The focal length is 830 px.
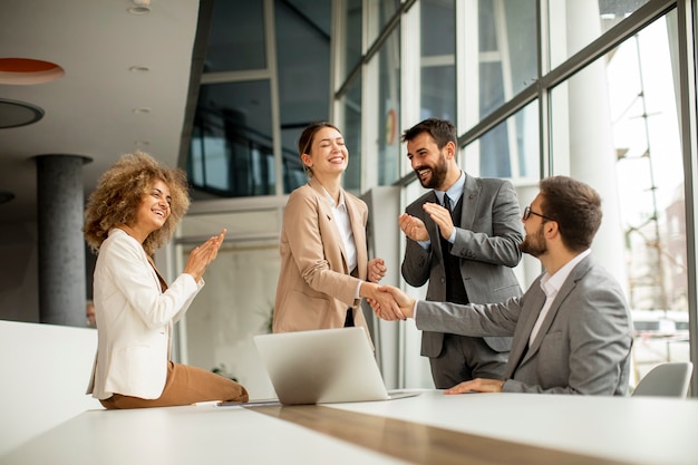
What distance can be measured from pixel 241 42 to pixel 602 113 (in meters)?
9.25

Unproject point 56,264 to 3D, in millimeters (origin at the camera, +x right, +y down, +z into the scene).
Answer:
(-3424, 378, 9742)

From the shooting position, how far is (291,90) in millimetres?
12789

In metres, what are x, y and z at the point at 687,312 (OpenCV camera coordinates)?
(1.37, 0.33, 3.38)

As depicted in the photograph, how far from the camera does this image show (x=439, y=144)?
3.53 m

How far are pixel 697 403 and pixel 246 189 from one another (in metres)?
11.8

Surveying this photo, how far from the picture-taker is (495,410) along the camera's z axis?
121cm

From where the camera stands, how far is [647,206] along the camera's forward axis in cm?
374

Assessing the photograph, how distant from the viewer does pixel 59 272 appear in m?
9.75

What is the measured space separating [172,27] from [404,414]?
567 centimetres

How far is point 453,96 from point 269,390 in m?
6.81

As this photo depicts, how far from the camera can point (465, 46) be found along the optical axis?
652cm

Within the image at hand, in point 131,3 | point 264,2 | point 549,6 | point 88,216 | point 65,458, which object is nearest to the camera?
point 65,458

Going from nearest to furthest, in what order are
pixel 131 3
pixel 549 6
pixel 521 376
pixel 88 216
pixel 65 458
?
pixel 65 458 → pixel 521 376 → pixel 88 216 → pixel 549 6 → pixel 131 3

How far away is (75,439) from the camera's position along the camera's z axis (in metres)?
1.29

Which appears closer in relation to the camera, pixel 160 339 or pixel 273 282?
pixel 160 339

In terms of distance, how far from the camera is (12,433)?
367 cm

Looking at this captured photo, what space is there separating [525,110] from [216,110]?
8.17 m

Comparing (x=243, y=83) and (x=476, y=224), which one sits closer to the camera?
(x=476, y=224)

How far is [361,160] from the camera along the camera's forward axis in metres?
10.2

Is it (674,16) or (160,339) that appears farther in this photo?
(674,16)

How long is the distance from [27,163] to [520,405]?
10.3 m

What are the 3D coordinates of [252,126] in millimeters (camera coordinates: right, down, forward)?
(-1475, -1620, 12734)
